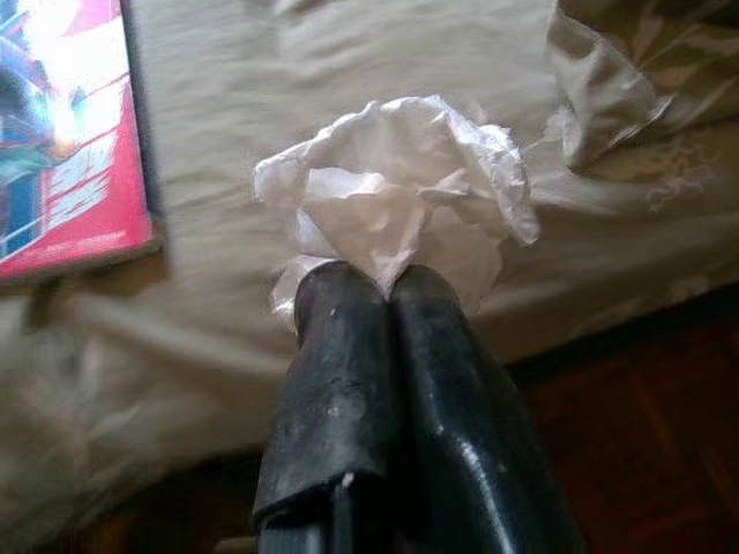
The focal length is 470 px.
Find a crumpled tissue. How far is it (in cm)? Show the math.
Location: (405, 196)
Opposite edges: (284, 212), (530, 202)
Apparent size = √((530 − 284)² + (212 − 202)²) = 246 px
Real size ≈ 5.3 cm
Distance from the camera = focal length × real size ÷ apparent size = 470 × 5.3 ÷ 246 = 10.1 cm
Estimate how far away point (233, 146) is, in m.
0.270
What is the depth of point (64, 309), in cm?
23.4
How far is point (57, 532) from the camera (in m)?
0.253
